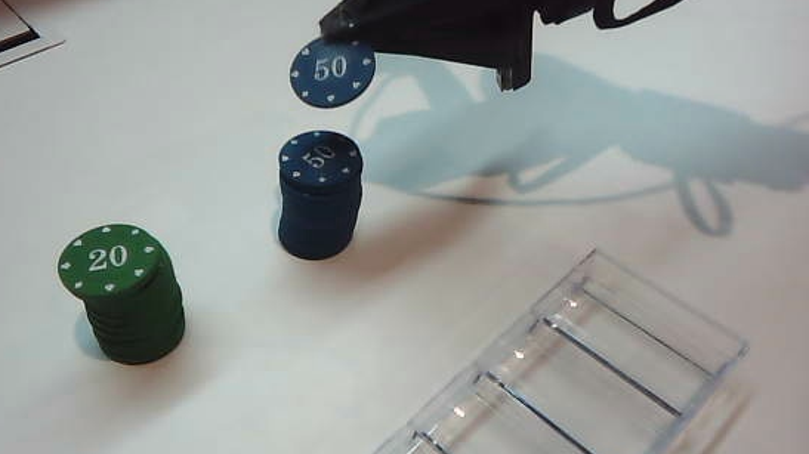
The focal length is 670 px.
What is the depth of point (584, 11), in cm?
29.1
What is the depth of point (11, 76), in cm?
43.5
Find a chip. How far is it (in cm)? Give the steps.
Pixel: (330, 73)
Edge pixels: (290, 73), (373, 73)
Apparent size = 373 − 290 = 83 px
Actual size ≈ 3.6 cm
Depth = focal length × actual size / apparent size = 670 × 3.6 / 83 = 29.1 cm
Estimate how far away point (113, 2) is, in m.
0.495
